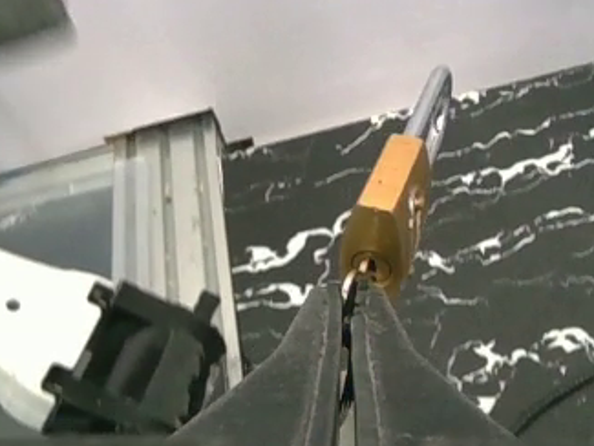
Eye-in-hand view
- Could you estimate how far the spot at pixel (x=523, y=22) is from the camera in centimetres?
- 65.7 centimeters
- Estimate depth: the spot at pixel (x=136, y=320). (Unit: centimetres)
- 38.0 centimeters
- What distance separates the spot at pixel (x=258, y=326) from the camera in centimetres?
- 54.6 centimeters
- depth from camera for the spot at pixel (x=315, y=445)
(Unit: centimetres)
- 7.9 centimeters
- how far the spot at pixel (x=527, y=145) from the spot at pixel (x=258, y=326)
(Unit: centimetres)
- 25.0 centimeters
